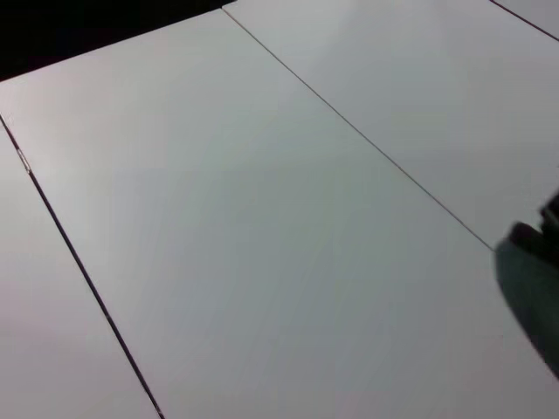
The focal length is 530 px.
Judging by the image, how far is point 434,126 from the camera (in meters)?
0.705

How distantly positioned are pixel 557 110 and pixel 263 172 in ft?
1.343

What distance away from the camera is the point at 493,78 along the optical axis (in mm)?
759

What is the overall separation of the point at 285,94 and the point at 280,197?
18.1 centimetres

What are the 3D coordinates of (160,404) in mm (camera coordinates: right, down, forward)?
(-104, 177, 493)

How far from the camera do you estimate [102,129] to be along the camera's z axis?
27.22 inches

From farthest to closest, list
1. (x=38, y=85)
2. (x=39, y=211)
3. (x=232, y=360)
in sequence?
(x=38, y=85) > (x=39, y=211) > (x=232, y=360)

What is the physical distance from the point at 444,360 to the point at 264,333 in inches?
6.96

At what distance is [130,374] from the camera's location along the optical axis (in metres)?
0.509

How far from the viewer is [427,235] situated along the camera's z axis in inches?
23.80

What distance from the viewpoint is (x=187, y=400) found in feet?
1.626

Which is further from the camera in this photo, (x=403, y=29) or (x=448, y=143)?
(x=403, y=29)

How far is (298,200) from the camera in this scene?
63.1 centimetres

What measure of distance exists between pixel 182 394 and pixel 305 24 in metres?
0.585

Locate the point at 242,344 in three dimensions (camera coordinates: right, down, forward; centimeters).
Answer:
(-3.1, 13.1, 52.6)

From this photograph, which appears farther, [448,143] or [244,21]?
[244,21]

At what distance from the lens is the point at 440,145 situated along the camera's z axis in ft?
2.247

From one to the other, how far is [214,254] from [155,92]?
27.8 cm

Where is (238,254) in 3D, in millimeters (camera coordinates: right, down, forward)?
(-39, 47, 586)

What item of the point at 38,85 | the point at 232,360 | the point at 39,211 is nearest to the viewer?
the point at 232,360

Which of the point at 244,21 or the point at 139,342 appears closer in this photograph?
the point at 139,342

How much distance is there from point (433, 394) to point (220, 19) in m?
0.624

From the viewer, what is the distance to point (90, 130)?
27.14 inches
